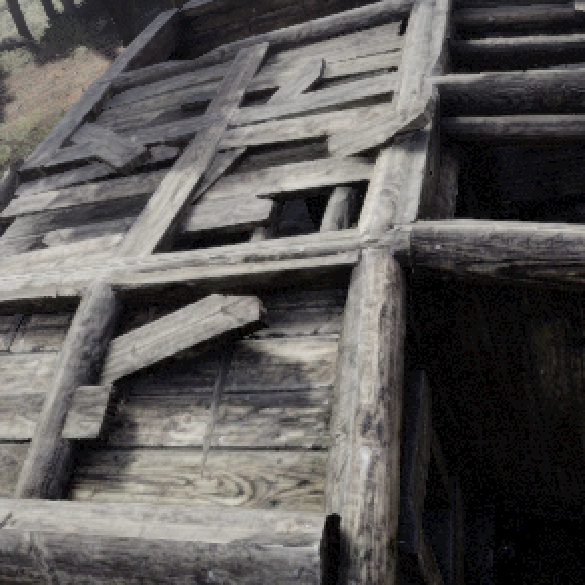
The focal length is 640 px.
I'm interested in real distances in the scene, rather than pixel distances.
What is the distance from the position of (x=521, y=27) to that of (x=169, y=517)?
21.5ft

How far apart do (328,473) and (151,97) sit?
637 centimetres

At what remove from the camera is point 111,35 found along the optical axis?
23.8 metres

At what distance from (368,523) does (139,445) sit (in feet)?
5.80

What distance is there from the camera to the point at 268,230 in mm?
5376

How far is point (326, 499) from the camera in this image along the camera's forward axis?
348 cm

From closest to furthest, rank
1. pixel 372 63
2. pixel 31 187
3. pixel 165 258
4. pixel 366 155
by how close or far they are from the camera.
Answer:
1. pixel 165 258
2. pixel 366 155
3. pixel 372 63
4. pixel 31 187

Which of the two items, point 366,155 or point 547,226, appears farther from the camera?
point 366,155

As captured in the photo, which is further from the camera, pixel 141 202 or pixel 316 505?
pixel 141 202

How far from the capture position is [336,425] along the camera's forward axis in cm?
372

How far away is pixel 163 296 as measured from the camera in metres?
4.96

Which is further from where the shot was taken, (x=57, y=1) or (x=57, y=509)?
(x=57, y=1)

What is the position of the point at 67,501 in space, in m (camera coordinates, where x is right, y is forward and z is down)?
(-1.42, 3.89, 1.32)

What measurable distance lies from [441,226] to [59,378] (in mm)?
2940

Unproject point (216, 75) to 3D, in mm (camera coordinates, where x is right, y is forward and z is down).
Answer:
(-973, 8165, -2668)

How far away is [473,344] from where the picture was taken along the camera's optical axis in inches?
192

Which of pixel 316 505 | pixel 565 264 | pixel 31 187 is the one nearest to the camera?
pixel 316 505

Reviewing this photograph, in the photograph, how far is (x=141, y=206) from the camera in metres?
6.30

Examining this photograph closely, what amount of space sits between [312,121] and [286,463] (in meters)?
3.62

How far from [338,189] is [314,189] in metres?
0.23

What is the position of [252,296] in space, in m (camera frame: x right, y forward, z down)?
(-0.28, 4.34, 0.04)

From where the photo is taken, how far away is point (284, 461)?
12.6 feet

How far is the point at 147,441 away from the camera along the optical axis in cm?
429
